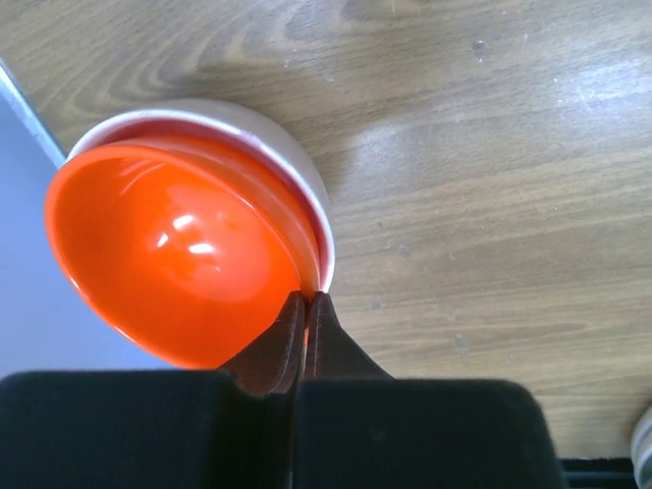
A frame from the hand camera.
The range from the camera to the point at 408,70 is 17.4 centimetres.
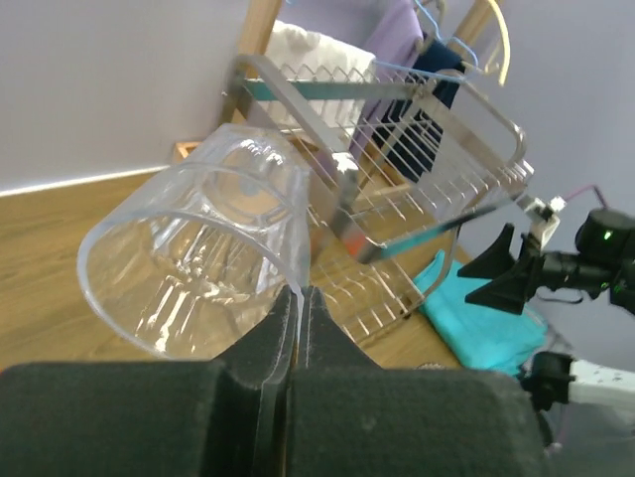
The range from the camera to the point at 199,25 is 62.6 centimetres.
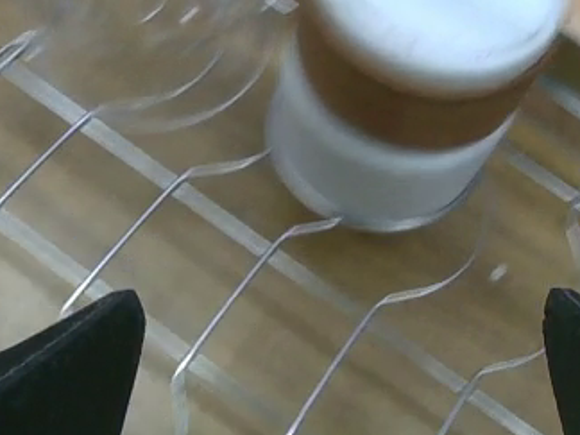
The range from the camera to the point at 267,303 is 27.0 centimetres.
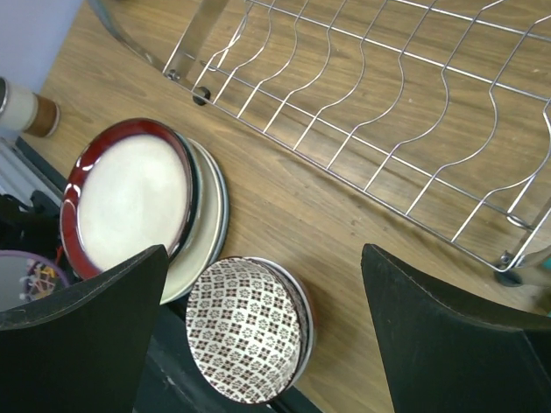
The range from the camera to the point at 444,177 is 29.8 centimetres.
